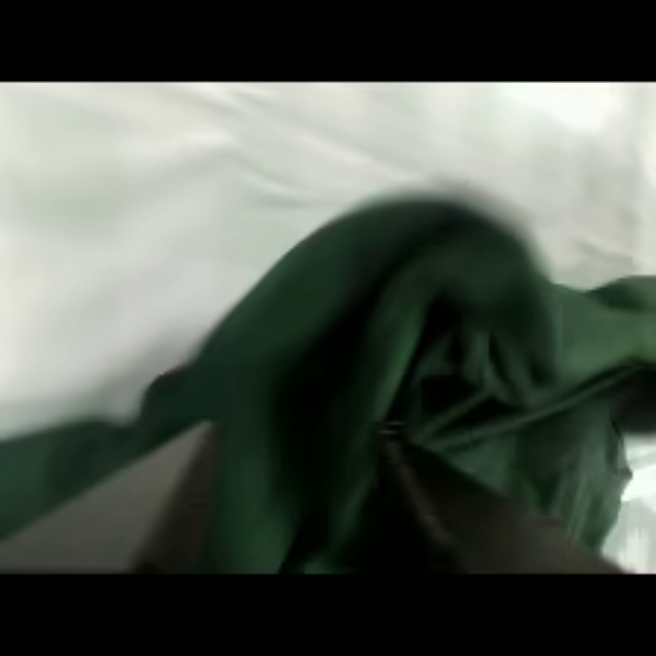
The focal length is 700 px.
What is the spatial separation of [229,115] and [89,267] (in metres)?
0.076

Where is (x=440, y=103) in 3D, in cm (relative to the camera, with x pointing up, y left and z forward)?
(11.2, -6.4, 33.5)

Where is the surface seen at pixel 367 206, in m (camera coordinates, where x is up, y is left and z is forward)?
(0.058, -0.027, 0.305)

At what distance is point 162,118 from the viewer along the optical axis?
22.4 centimetres

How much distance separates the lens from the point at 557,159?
434 millimetres

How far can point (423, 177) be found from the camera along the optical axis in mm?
332

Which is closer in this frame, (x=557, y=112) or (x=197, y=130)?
(x=197, y=130)

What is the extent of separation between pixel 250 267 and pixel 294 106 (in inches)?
2.51

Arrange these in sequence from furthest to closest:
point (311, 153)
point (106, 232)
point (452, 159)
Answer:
point (452, 159), point (311, 153), point (106, 232)

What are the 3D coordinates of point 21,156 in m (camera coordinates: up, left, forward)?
(0.050, 0.078, 0.192)

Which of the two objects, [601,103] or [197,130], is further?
[601,103]

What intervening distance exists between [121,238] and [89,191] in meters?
0.017

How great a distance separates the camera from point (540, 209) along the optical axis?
1.398 feet

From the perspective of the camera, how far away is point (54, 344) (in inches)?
8.07

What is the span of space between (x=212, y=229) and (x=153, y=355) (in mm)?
48

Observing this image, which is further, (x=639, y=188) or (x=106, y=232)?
(x=639, y=188)

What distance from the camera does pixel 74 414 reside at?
0.698 ft

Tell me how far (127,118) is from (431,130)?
16.7cm

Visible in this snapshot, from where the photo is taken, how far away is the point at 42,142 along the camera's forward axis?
0.643 feet

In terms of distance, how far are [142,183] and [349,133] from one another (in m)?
0.105

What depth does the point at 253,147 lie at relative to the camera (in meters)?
0.253

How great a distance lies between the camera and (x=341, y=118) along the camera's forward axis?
28.5 centimetres

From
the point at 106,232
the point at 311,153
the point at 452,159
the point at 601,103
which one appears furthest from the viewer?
the point at 601,103
